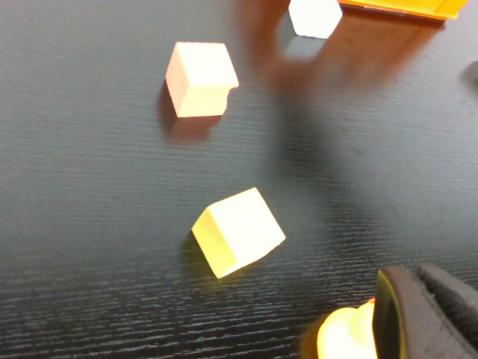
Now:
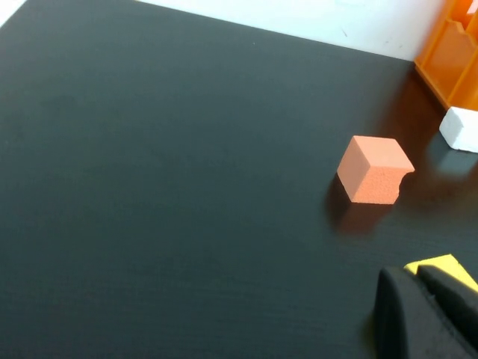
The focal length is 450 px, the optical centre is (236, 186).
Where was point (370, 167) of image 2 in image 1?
[190, 86]
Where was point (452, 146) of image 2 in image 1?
[297, 33]
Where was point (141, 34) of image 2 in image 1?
out of view
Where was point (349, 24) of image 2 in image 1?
out of view
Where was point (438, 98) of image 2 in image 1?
out of view
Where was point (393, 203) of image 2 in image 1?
[222, 113]
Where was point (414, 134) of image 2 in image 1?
[260, 17]
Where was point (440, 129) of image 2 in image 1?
[289, 9]
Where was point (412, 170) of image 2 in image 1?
[236, 85]
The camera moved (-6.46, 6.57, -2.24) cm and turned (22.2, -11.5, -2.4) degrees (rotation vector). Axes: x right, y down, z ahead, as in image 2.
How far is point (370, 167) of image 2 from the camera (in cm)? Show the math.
In image 1: (190, 86)
Lens distortion: small
With the camera's turn undone = (190, 86) rotated by (-22.2, 11.5, 2.4) degrees = (282, 263)
Disparity in y = 263 − 167 = 96 px
Pixels from centre = 263 − 186 = 77 px
Depth = (focal length × move down − pixels from centre × move ahead) ÷ disparity = (450 × 6.57 − 77 × (-2.24)) ÷ 96 = (2956.5 − (-172.48)) ÷ 96 = 3128.98 ÷ 96 = 32.6 cm
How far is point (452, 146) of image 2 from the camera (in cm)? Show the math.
In image 1: (297, 33)
Lens distortion: small
With the camera's turn undone = (297, 33) rotated by (-22.2, 11.5, 2.4) degrees = (391, 215)
Disparity in y = 215 − 146 = 69 px
Pixels from centre = 215 − 186 = 29 px
Depth = (focal length × move down − pixels from centre × move ahead) ÷ disparity = (450 × 6.57 − 29 × (-2.24)) ÷ 69 = (2956.5 − (-64.96)) ÷ 69 = 3021.46 ÷ 69 = 43.8 cm
